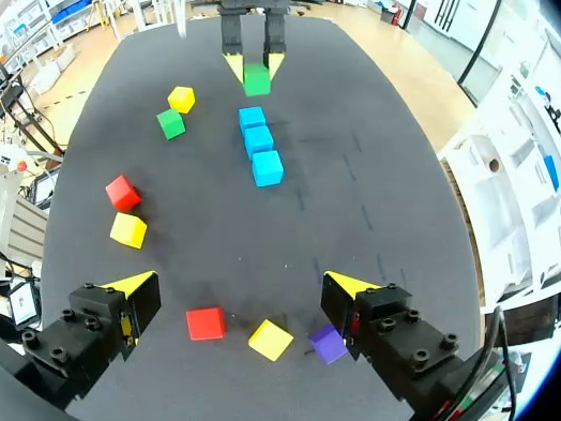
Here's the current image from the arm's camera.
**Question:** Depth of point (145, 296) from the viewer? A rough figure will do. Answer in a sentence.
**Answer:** From where the picture was taken, point (145, 296) is about 8 cm away.

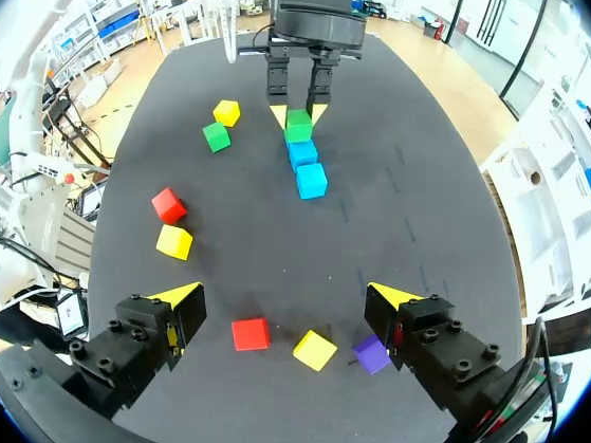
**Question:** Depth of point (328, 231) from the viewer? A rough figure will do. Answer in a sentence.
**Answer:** From where the picture was taken, point (328, 231) is about 26 cm away.

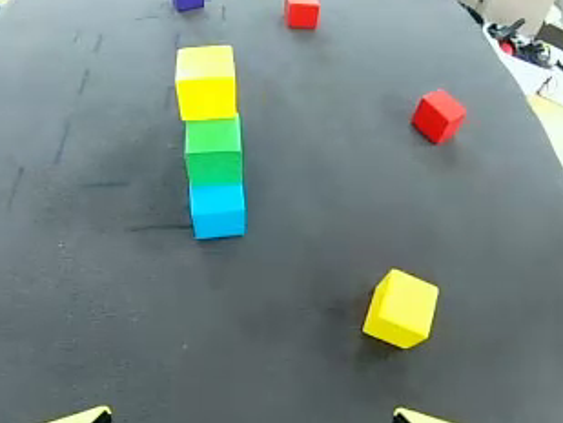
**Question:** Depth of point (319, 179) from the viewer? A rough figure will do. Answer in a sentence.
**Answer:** From where the picture was taken, point (319, 179) is about 27 cm away.

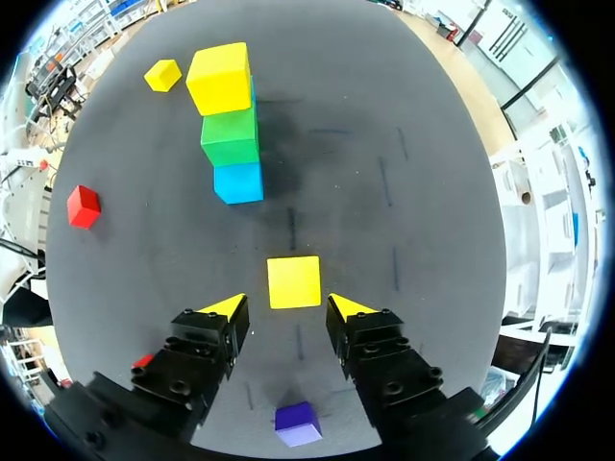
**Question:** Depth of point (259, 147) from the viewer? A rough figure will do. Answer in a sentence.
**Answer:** From where the picture was taken, point (259, 147) is about 16 cm away.

